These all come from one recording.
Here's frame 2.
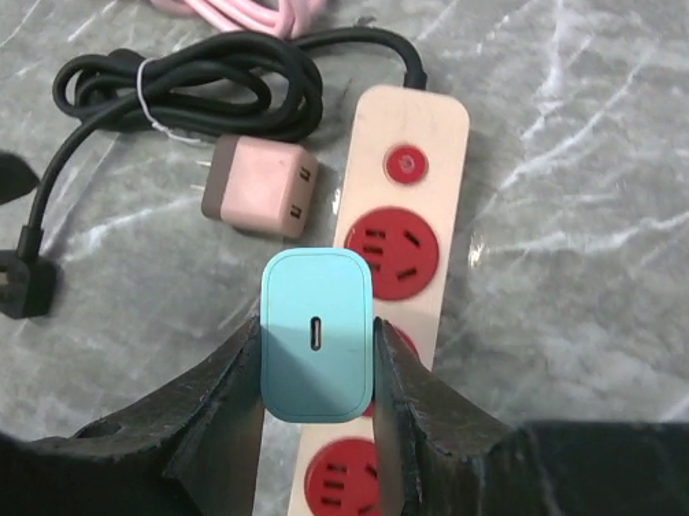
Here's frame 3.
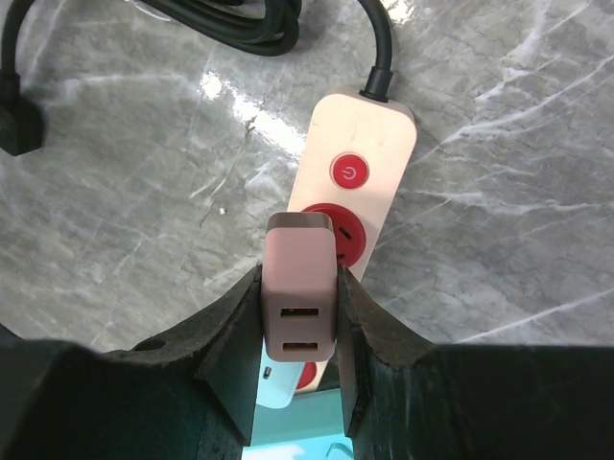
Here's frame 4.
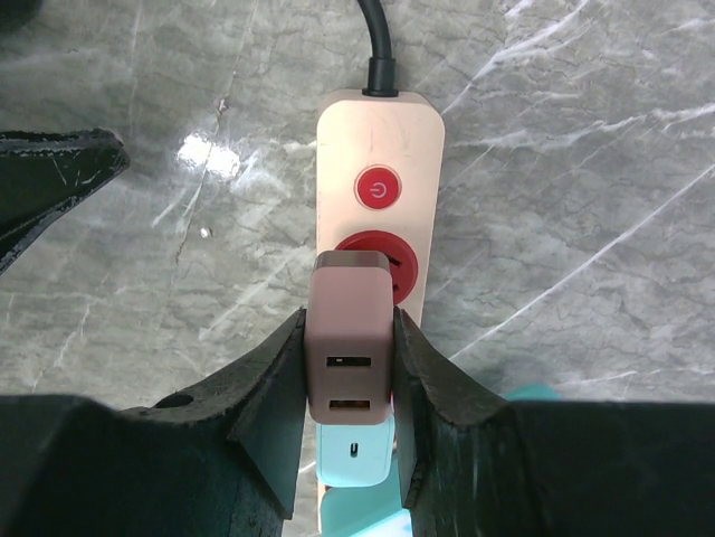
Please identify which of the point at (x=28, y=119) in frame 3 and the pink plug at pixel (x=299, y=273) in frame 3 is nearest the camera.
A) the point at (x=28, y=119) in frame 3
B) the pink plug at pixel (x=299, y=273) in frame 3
B) the pink plug at pixel (x=299, y=273) in frame 3
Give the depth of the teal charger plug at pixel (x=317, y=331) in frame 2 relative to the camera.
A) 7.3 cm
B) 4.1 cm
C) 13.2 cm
C) 13.2 cm
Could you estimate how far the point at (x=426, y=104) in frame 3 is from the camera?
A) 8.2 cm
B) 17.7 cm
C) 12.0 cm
B) 17.7 cm
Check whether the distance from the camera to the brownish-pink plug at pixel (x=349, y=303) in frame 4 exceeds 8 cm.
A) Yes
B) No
A) Yes
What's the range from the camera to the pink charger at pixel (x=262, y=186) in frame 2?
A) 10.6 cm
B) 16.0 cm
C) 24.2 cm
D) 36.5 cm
C) 24.2 cm
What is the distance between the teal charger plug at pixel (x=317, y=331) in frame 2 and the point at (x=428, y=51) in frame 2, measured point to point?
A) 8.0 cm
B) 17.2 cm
B) 17.2 cm
